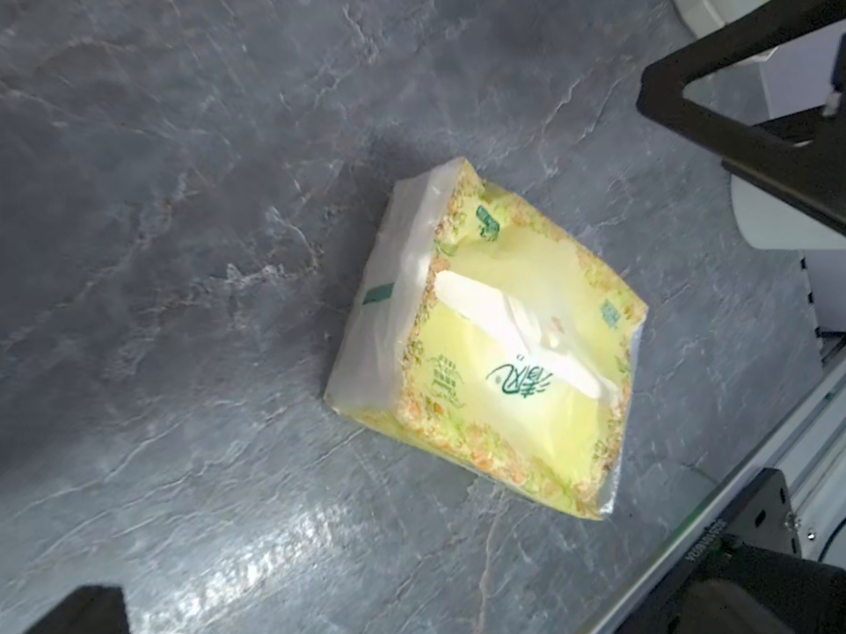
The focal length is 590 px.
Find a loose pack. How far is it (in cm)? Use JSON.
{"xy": [492, 346], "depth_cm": 21.1}
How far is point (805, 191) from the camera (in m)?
0.15
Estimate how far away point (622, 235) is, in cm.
33.3
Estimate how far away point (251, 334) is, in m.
0.21
